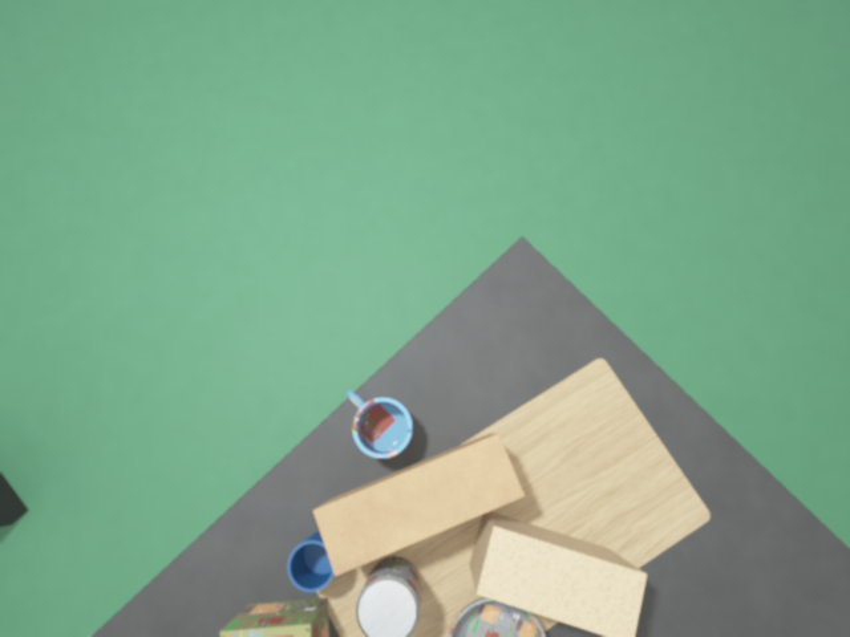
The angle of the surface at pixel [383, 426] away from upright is 90 deg.
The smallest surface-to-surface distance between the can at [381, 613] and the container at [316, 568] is 1.5 in.
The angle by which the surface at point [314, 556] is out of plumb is 90 deg.
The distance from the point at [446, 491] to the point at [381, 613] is 6.1 in.
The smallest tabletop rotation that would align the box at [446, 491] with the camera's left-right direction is 22 deg.
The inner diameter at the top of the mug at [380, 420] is 2.7 in.
